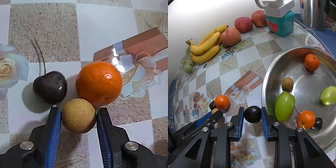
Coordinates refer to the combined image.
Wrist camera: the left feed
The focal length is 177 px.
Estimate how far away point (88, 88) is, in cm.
12.7
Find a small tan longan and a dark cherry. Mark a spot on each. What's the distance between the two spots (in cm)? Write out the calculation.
Small tan longan: pixel (78, 115), depth ≈ 11.7 cm
Dark cherry: pixel (50, 86), depth ≈ 13.3 cm
Gap in the image plane ≈ 2.7 cm
Depth gap = 13.3 - 11.7 = 1.6 cm
Distance = √(gap in the image plane² + depth gap²) = √(2.7² + 1.6²) = 3.1 cm
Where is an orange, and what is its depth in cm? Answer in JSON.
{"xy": [99, 83], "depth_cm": 12.5}
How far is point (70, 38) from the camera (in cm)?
16.6
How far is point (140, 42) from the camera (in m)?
0.18
